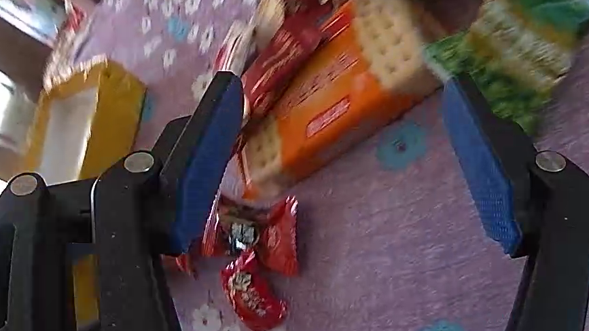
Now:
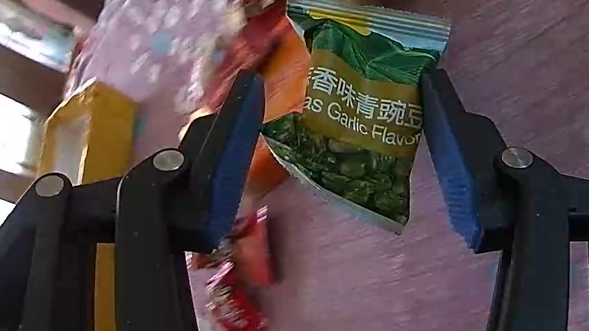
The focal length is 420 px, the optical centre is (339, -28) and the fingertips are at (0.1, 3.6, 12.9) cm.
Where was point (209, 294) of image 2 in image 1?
[229, 282]
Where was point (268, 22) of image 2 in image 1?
[311, 18]
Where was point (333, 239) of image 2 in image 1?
[367, 230]
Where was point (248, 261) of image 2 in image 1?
[273, 250]
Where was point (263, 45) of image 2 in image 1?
[312, 38]
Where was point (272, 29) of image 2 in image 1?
[320, 25]
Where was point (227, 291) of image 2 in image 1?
[248, 279]
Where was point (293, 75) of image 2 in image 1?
[343, 71]
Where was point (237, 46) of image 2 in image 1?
[280, 38]
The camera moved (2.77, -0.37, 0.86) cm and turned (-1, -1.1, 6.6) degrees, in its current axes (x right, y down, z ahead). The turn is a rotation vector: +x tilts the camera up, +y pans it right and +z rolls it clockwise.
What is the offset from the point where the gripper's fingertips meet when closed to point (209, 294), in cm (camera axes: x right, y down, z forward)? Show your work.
Same point in image 1: (229, 282)
Lens distortion: too large to triangulate
Depth by eye ~ 14.4 cm
Right of the camera ~ -6.0 cm
Down from the camera ~ 14.9 cm
From the fingertips = (right, down, depth) - fingertips = (-6.0, 14.9, 14.4) - (0.1, 3.6, 12.9) = (-6.1, 11.3, 1.5) cm
If I closed now, would that point be between the fingertips? no
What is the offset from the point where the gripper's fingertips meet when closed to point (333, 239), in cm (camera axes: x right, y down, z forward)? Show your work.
Same point in image 1: (367, 230)
Lens distortion: too large to triangulate
Depth by eye ~ 13.6 cm
Right of the camera ~ -0.2 cm
Down from the camera ~ 10.2 cm
From the fingertips = (right, down, depth) - fingertips = (-0.2, 10.2, 13.6) - (0.1, 3.6, 12.9) = (-0.3, 6.6, 0.7) cm
If I closed now, would that point be between the fingertips? no
